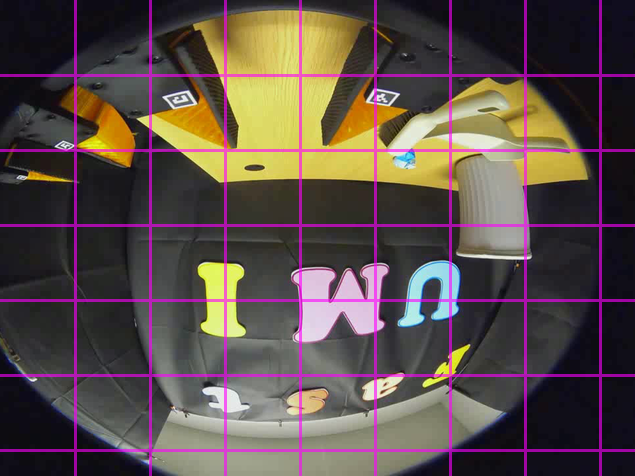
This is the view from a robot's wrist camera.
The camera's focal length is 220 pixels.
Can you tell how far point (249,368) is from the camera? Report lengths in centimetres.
Point (249,368) sits 67.2 cm from the camera.

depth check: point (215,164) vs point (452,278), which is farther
Between point (215,164) and point (452,278), the more distant from the lens is point (452,278).

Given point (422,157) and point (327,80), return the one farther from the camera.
Between point (422,157) and point (327,80), the greater distance from the camera belongs to point (422,157).

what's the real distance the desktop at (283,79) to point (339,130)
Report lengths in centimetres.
Point (339,130) lies at a distance from the desktop at (283,79) of about 15.6 cm.

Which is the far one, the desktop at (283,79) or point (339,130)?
Looking at the desktop at (283,79) and point (339,130), the one further back is the desktop at (283,79).

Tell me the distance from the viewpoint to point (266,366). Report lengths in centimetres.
From the viewpoint of this photo, point (266,366) is 68.1 cm away.

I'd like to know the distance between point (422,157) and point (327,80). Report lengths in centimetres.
distance from point (422,157) to point (327,80) is roughly 35.7 cm

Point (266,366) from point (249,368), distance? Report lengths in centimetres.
The 3D distance between point (266,366) and point (249,368) comes to 7.4 cm.

